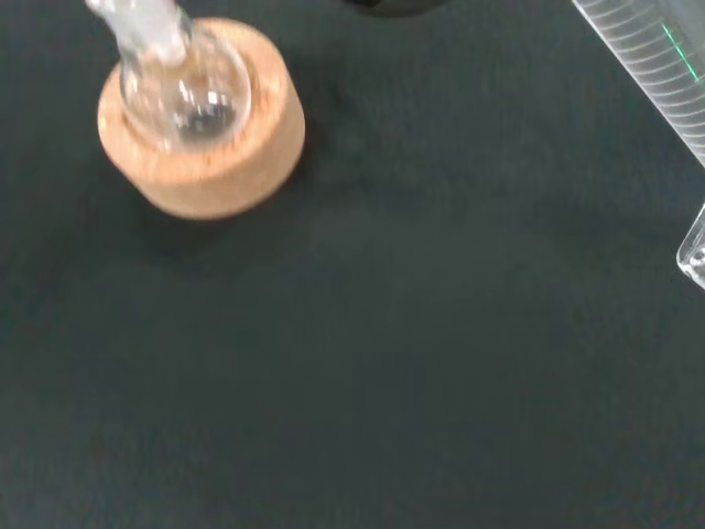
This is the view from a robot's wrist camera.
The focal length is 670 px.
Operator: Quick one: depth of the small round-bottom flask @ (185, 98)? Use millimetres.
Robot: 251 millimetres
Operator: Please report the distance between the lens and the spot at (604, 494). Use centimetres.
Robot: 22.0 centimetres
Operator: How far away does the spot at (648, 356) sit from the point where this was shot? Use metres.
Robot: 0.235 metres
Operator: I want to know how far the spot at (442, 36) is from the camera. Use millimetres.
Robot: 300 millimetres
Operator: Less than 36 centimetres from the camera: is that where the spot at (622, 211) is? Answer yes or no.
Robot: Yes
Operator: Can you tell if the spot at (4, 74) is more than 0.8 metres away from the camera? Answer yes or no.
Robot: No
